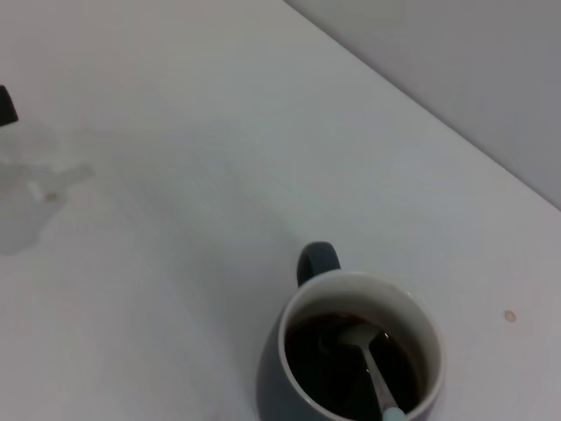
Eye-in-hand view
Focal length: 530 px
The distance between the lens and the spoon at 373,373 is 26 centimeters.
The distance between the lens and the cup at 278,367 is 25 centimeters.
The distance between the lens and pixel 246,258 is 37 centimeters.
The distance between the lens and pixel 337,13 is 53 centimeters.
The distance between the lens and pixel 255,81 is 49 centimeters.
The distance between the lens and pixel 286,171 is 42 centimeters.
